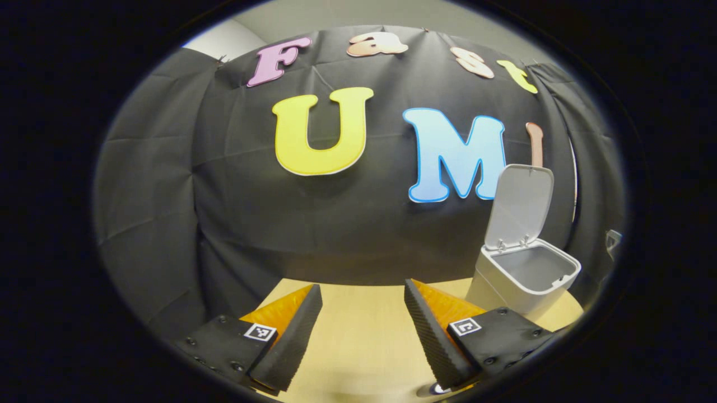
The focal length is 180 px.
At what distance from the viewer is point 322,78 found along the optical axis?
1.749 feet

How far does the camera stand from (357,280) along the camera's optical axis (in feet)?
1.924

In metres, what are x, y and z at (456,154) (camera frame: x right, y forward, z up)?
(0.302, 0.472, 0.173)

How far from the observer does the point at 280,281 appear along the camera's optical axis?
1.926 feet

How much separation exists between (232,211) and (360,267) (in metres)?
0.554

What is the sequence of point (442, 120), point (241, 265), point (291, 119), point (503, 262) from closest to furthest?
point (503, 262) → point (442, 120) → point (291, 119) → point (241, 265)

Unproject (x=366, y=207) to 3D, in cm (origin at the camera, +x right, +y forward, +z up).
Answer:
(2.1, 52.9, -1.2)

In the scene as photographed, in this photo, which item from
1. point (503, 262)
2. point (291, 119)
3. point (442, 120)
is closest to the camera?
point (503, 262)

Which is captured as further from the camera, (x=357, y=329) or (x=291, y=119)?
(x=291, y=119)

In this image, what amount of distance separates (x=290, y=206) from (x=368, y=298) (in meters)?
0.433

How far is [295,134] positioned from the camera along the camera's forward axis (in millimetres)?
519

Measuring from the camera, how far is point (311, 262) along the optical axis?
588 mm

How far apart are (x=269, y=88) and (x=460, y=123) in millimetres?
779

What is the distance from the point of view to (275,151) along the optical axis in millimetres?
525

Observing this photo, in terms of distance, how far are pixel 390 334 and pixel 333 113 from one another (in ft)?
2.560

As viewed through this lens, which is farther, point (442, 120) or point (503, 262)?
point (442, 120)

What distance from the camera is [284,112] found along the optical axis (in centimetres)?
51.8

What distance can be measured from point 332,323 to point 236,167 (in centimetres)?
68.7

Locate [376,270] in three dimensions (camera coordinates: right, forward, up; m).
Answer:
(0.061, 0.570, -0.262)

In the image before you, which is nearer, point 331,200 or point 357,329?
point 357,329

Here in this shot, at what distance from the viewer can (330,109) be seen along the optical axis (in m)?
0.525

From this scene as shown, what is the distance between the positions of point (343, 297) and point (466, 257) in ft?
1.515

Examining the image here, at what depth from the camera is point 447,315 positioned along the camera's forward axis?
0.246 ft
